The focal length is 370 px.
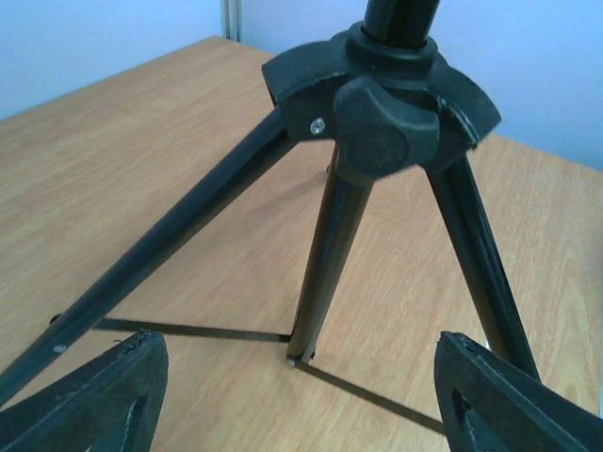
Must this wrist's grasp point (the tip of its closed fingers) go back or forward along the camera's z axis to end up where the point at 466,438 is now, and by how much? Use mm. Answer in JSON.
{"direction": "back", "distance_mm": 17}

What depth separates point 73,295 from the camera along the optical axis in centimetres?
30.7

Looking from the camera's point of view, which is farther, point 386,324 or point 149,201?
point 149,201

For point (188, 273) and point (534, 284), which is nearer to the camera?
point (188, 273)

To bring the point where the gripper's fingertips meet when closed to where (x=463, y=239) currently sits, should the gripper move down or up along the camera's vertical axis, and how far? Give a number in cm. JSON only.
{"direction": "up", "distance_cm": 2.8}

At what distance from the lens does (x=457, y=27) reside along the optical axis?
53.4 centimetres

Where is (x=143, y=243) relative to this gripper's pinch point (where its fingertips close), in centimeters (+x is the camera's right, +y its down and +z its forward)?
(-6.0, -2.6, 4.5)

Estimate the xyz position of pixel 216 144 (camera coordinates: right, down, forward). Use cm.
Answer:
(-10.5, -10.0, 46.9)

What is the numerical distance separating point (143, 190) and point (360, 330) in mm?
270

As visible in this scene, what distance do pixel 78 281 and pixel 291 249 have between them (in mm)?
190

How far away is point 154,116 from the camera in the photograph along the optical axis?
19.87 inches

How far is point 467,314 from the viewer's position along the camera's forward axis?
32.5cm

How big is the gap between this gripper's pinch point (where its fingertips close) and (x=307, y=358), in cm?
18.5

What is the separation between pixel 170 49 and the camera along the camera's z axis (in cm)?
64.9

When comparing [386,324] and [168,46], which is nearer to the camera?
[386,324]

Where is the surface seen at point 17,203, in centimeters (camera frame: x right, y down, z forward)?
(-28.6, -2.0, 37.2)

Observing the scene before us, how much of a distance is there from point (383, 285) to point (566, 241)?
0.748ft

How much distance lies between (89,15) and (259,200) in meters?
0.376

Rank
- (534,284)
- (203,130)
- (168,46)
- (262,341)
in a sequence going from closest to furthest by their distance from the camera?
(262,341), (534,284), (203,130), (168,46)

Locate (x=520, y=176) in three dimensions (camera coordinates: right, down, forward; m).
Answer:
(0.290, -0.061, 0.477)

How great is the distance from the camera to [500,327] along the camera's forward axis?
0.438 feet

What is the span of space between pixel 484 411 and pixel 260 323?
0.247m

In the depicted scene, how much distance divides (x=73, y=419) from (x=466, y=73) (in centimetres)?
63.8

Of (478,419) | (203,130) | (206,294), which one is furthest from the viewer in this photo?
(203,130)

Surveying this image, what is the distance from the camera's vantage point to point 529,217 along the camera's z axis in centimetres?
42.4

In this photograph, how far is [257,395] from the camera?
26.5 centimetres

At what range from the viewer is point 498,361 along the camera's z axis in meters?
0.075
